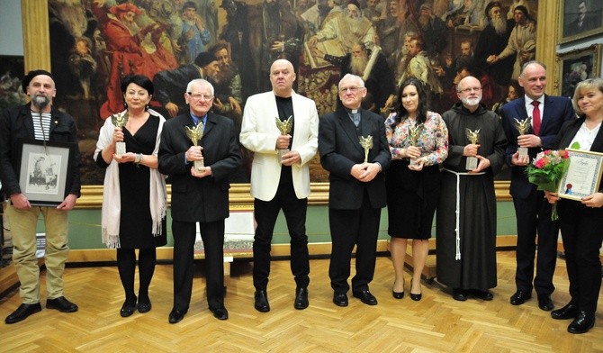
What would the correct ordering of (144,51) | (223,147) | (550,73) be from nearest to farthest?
(223,147), (144,51), (550,73)

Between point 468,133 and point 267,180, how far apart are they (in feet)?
6.44

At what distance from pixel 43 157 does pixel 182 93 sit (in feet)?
7.43

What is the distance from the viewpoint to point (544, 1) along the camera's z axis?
21.4 feet

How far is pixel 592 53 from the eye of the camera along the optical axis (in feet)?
19.6

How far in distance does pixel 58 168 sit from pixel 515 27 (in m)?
6.42

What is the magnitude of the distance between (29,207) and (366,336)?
3.11 m

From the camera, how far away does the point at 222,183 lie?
3.73m

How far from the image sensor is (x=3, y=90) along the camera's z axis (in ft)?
21.1

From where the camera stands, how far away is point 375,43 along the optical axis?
606 cm

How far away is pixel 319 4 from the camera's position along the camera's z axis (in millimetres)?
5891

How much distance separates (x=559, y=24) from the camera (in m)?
6.51

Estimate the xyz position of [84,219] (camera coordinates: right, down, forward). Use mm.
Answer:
(-2935, 577, 5789)

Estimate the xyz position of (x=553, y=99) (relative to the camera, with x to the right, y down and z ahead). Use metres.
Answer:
(2.45, -0.75, 4.17)

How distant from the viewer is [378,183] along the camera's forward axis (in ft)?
13.3

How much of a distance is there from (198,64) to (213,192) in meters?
2.70

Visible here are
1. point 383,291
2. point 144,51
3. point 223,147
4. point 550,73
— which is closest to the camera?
point 223,147

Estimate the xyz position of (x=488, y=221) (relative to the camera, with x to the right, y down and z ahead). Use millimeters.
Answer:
(1877, 457, 4309)

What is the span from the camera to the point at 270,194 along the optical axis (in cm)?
382

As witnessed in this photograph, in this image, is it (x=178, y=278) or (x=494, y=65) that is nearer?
(x=178, y=278)

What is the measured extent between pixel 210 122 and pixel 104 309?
2.09 m

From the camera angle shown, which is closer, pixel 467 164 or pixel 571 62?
pixel 467 164

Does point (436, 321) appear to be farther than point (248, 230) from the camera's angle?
No
